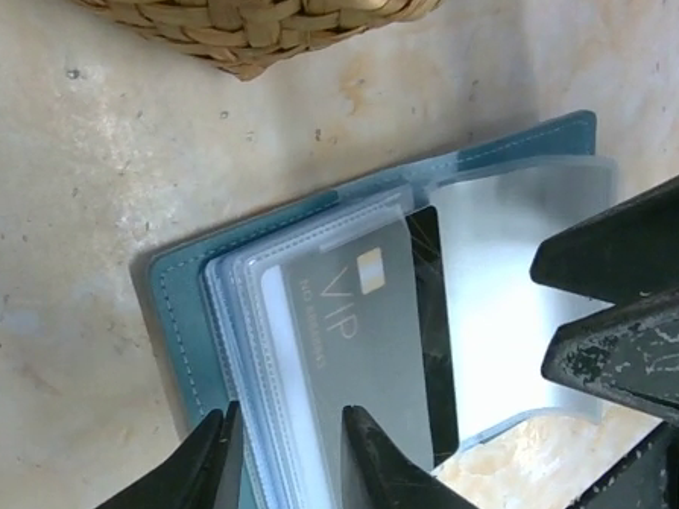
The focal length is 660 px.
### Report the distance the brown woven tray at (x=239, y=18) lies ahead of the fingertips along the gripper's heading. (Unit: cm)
3.0

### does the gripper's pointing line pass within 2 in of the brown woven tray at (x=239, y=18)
No

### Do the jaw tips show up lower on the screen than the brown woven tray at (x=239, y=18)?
Yes

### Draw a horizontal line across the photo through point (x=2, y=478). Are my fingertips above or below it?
Above

